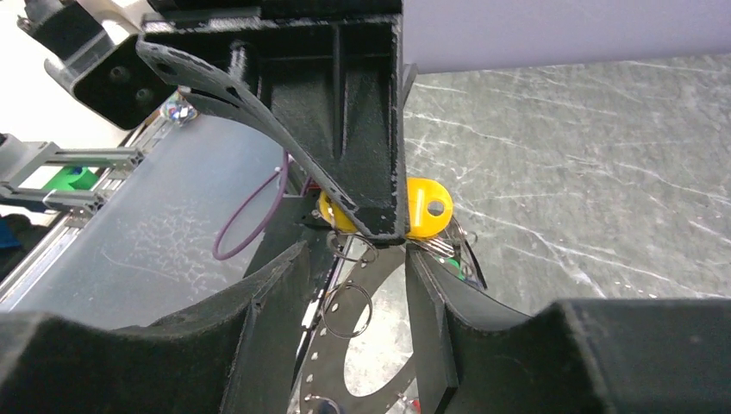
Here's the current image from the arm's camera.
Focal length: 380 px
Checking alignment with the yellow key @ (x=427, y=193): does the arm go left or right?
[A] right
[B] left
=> A
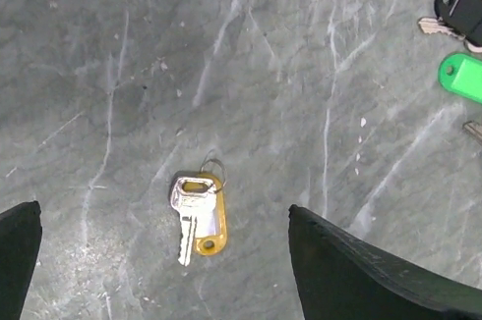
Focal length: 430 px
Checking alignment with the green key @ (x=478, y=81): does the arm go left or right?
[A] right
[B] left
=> A
